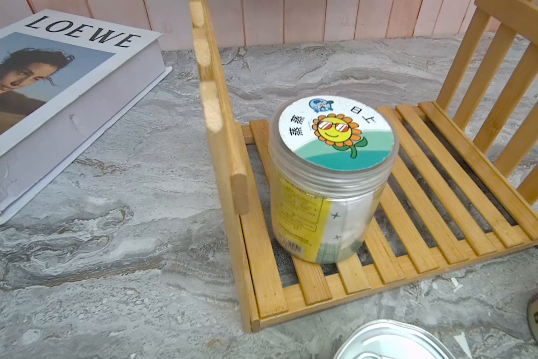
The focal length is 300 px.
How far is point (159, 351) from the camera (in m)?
0.201
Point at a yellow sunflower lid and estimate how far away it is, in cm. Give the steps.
Pixel: (335, 131)
Endpoints: (278, 118), (393, 147)
Size in the image = sqrt((393 - 278)^2 + (147 - 118)^2) = 119 px
Real size ≈ 7.4 cm
Depth = focal length * real size / size in the image = 300 * 7.4 / 119 = 18.7 cm
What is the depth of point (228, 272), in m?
0.240
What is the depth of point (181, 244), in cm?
25.2
